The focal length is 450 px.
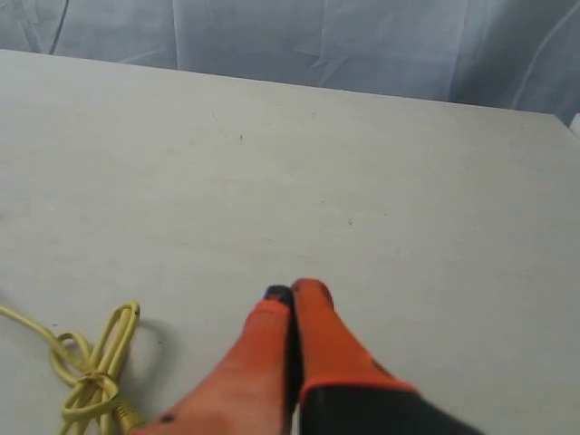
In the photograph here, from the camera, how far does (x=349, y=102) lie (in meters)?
0.64

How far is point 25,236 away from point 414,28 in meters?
0.63

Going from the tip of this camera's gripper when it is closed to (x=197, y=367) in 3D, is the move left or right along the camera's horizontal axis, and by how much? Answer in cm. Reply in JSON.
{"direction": "left", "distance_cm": 6.0}

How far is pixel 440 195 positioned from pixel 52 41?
28.82 inches

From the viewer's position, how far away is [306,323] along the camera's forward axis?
9.5 cm

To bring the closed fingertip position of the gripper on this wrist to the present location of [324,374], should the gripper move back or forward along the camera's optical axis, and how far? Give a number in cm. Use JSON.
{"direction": "back", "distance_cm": 4.5}

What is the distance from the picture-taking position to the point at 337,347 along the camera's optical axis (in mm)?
84

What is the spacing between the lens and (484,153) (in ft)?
1.81

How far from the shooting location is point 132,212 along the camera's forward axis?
39.9 centimetres

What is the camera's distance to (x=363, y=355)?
0.269ft

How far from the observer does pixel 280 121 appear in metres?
0.57

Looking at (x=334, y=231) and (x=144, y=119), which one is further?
(x=144, y=119)

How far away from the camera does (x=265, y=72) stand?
2.588 feet

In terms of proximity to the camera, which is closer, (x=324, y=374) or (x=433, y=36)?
(x=324, y=374)

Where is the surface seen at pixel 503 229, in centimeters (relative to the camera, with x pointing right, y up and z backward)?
(20.6, -2.8, -43.3)

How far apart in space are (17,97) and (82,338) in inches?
15.51

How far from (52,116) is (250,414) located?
544 mm

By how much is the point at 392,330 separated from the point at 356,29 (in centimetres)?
55.3

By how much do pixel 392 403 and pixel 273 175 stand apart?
40.8cm

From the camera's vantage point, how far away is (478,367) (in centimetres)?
30.7

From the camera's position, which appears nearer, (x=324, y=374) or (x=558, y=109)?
(x=324, y=374)

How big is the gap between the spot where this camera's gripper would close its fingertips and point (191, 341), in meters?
0.20

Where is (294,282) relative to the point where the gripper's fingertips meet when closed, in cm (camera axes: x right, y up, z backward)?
(0.3, -3.0, -23.0)

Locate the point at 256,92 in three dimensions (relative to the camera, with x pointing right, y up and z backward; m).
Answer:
(-0.046, 0.152, -0.632)

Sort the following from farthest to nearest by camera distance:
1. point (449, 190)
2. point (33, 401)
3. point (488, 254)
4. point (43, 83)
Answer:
point (43, 83), point (449, 190), point (488, 254), point (33, 401)

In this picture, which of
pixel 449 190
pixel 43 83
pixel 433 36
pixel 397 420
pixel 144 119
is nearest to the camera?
pixel 397 420

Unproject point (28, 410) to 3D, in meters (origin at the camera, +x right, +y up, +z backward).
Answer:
(-0.147, -0.119, -0.255)
